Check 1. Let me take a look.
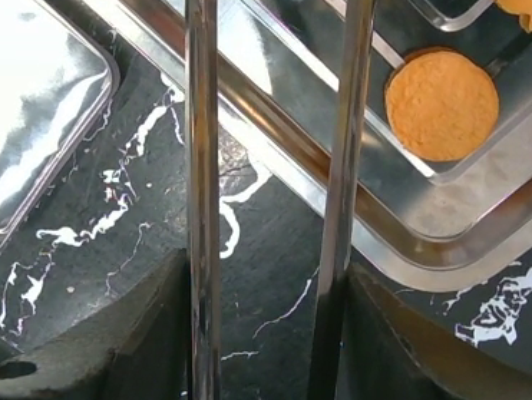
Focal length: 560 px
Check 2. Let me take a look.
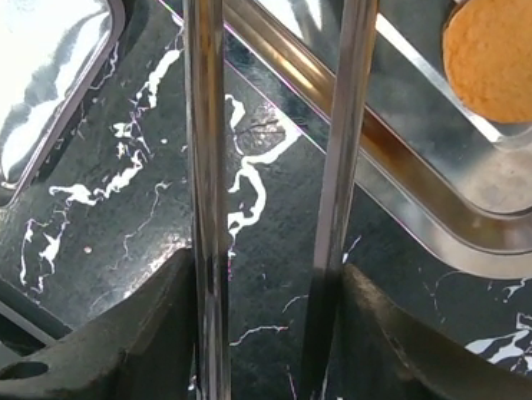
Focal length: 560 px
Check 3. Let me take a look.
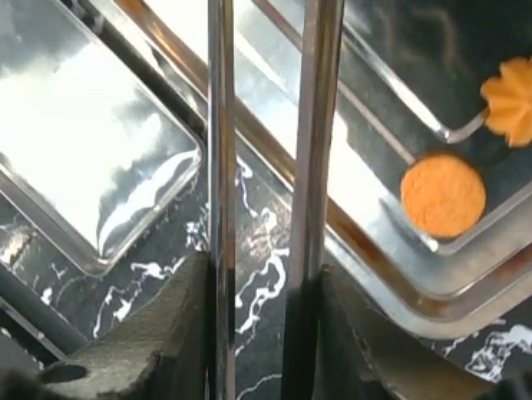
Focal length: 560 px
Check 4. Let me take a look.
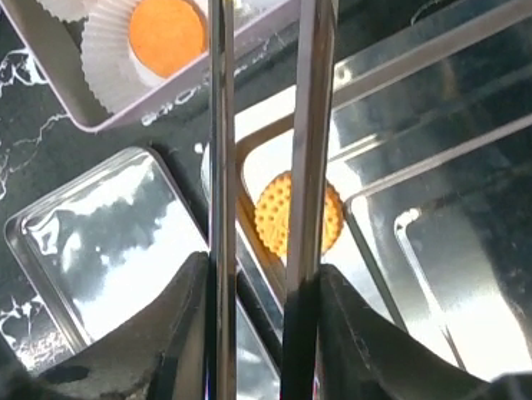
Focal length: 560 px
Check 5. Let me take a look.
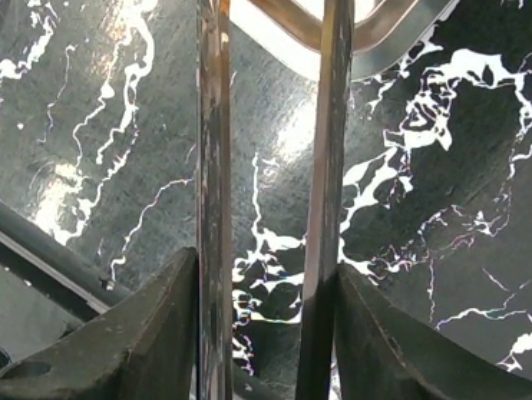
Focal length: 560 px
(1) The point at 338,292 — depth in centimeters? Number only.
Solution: 12.9
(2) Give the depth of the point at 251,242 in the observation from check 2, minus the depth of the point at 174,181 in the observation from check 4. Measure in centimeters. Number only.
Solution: -8.7
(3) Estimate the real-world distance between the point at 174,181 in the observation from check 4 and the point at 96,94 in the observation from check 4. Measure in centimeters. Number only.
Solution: 6.4
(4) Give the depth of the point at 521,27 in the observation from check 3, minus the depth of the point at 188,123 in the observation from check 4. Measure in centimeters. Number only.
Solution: -4.9
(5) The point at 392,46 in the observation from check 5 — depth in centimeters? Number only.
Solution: 21.6
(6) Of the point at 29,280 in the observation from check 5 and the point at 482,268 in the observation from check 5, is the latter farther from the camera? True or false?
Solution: False
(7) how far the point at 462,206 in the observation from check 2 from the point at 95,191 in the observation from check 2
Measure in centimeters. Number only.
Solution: 15.2
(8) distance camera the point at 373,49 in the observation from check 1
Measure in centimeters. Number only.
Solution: 22.1
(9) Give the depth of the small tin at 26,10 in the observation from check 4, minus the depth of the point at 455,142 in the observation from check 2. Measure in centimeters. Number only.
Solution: 8.8
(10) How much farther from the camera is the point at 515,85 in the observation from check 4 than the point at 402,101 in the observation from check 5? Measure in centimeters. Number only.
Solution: 3.5
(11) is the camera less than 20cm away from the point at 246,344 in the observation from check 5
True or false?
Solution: False
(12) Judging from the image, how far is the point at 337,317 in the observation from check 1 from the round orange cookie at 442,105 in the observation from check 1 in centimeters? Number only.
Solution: 11.6
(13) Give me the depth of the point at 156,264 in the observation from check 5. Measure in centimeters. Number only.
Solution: 31.2
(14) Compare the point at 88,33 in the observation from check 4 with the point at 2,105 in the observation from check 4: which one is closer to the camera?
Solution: point at 88,33 in the observation from check 4
